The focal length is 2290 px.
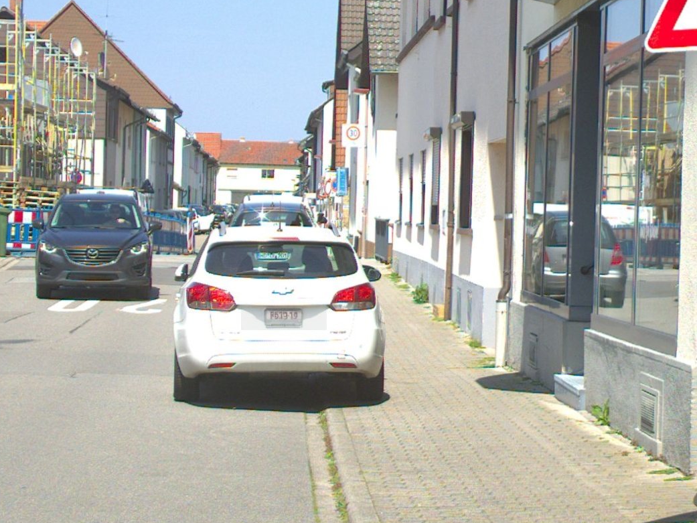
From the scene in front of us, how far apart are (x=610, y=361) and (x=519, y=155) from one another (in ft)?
32.2

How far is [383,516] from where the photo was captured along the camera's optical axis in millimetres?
12218

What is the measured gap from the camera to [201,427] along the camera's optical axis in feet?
57.1

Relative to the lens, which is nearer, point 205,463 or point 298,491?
point 298,491

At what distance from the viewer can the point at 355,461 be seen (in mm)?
15404

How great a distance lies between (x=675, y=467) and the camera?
1404 centimetres

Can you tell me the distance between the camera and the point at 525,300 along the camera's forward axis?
27313 millimetres

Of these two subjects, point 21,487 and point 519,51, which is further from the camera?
point 519,51

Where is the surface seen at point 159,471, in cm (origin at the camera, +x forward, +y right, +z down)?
(1440, -118, 130)

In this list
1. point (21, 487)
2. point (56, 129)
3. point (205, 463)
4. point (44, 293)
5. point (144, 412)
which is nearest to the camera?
point (21, 487)

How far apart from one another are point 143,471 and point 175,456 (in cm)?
97

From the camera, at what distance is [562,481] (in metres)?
13.7

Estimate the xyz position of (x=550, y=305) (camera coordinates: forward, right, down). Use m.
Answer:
(23.23, 2.04, 0.45)

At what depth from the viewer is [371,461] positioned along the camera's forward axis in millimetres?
15015

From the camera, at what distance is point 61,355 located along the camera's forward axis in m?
24.1

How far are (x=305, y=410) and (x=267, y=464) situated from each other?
4076 mm

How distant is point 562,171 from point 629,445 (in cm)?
616

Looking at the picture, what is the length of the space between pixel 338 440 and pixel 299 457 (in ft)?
4.39

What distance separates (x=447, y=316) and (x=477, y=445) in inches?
693

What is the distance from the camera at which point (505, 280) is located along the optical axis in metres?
27.3

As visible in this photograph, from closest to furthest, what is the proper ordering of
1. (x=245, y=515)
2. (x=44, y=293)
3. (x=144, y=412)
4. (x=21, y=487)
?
(x=245, y=515) < (x=21, y=487) < (x=144, y=412) < (x=44, y=293)

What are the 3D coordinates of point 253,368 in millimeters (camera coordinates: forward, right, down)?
(18537, -767, 857)

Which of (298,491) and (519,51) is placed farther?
(519,51)
